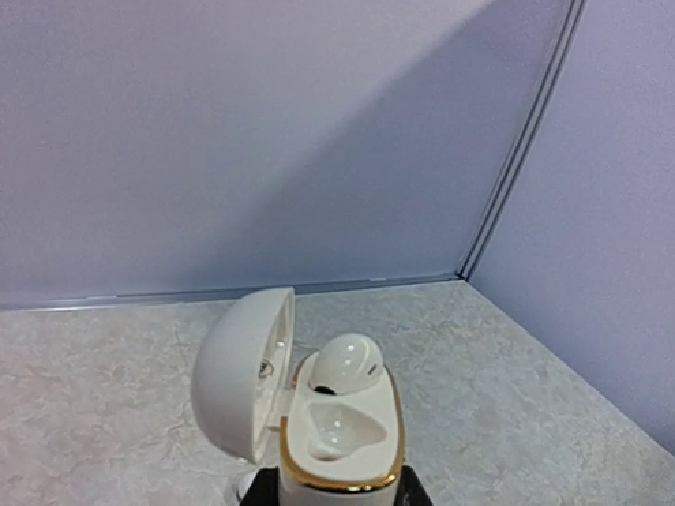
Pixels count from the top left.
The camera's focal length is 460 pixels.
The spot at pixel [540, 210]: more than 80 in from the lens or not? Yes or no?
No

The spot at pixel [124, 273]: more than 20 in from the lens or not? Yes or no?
Yes

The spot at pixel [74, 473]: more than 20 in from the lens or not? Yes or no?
No

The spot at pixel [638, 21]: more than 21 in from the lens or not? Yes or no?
Yes

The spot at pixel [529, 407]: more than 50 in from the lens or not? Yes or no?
No

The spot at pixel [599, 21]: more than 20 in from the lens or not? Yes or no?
Yes

